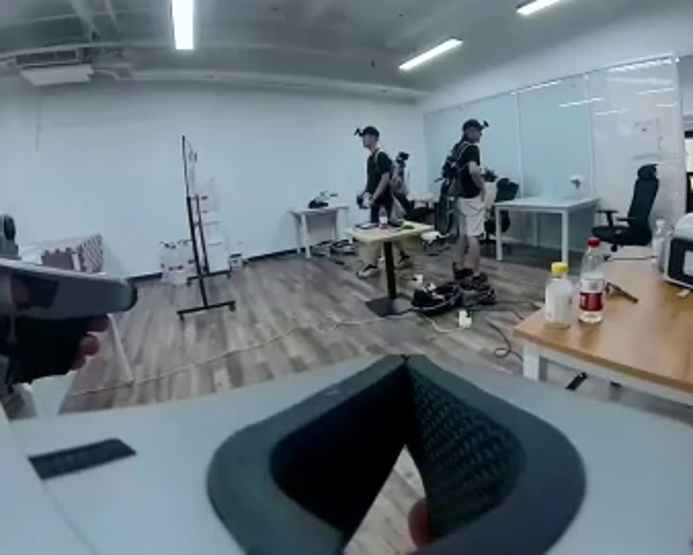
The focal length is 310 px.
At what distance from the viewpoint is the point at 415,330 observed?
7.829ft

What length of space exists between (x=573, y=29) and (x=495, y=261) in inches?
127.85

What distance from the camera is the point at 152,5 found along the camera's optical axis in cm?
270.7

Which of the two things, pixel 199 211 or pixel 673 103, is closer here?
pixel 673 103

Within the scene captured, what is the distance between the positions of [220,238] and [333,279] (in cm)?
189.4

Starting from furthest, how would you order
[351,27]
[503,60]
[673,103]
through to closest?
[351,27] → [503,60] → [673,103]

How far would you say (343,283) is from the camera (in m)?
3.632

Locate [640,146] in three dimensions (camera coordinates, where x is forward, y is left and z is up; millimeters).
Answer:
(2256, -3241, 1313)

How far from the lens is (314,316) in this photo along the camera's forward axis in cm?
290.2

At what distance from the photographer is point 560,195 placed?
3.331 meters

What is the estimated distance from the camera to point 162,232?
14.396 feet

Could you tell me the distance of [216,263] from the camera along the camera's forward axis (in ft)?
14.785

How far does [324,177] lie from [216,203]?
1.787m

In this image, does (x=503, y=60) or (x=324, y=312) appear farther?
(x=503, y=60)

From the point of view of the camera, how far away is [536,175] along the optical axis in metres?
3.566

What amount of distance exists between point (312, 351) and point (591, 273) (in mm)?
1967

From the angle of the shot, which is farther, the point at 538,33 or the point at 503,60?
the point at 503,60

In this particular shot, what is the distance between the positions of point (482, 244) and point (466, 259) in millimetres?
1369

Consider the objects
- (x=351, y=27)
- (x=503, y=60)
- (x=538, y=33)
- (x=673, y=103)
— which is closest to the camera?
(x=673, y=103)

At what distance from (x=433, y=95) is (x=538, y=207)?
345.5cm

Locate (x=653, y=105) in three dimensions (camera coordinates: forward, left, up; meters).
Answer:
(1.970, -3.286, 1.718)

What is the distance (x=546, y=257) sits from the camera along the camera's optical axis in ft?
11.312

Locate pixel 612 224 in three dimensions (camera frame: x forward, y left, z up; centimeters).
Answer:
(262.9, -291.9, 45.9)
